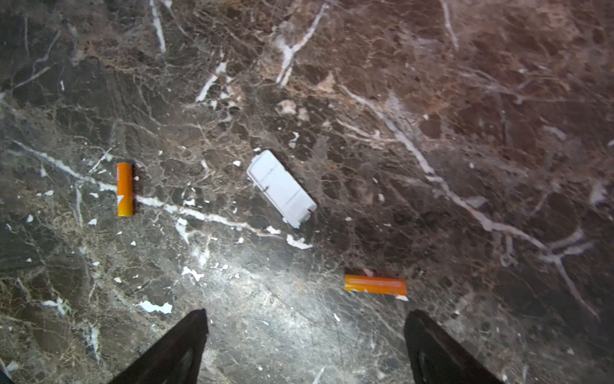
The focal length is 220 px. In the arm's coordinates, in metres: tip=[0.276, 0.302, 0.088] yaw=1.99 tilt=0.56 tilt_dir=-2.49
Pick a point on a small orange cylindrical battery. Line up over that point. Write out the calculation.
Small orange cylindrical battery: at (124, 167)
Going straight down, the gripper lands at: (316, 275)
Error right in the image ≈ -0.163 m
Error up in the image ≈ 0.082 m
Image right, in the arm's axes = (cos(yaw), sin(yaw)) = (cos(1.99), sin(1.99)) = (-0.407, 0.913)
Image up, in the arm's axes = (-sin(yaw), cos(yaw)) = (-0.913, -0.407)
Move = error right · image right + error up · image up = -0.163 · (-0.407, 0.913) + 0.082 · (-0.913, -0.407) = (-0.009, -0.182) m
Goal = tip + move = (0.276, 0.302) + (-0.009, -0.182) = (0.267, 0.120) m
Distance to move = √((-0.009)² + (-0.182)²) = 0.182 m
Lined up before moving (within 0.02 m)? 0.182 ≥ 0.02, so no
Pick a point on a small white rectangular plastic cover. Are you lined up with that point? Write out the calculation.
Small white rectangular plastic cover: at (267, 172)
Going straight down, the gripper lands at: (316, 275)
Error right in the image ≈ -0.038 m
Error up in the image ≈ 0.075 m
Image right, in the arm's axes = (cos(yaw), sin(yaw)) = (cos(1.99), sin(1.99)) = (-0.407, 0.913)
Image up, in the arm's axes = (-sin(yaw), cos(yaw)) = (-0.913, -0.407)
Move = error right · image right + error up · image up = -0.038 · (-0.407, 0.913) + 0.075 · (-0.913, -0.407) = (-0.053, -0.065) m
Goal = tip + move = (0.276, 0.302) + (-0.053, -0.065) = (0.223, 0.237) m
Distance to move = √((-0.053)² + (-0.065)²) = 0.084 m
Lined up (within 0.02 m)? 0.084 ≥ 0.02, so no
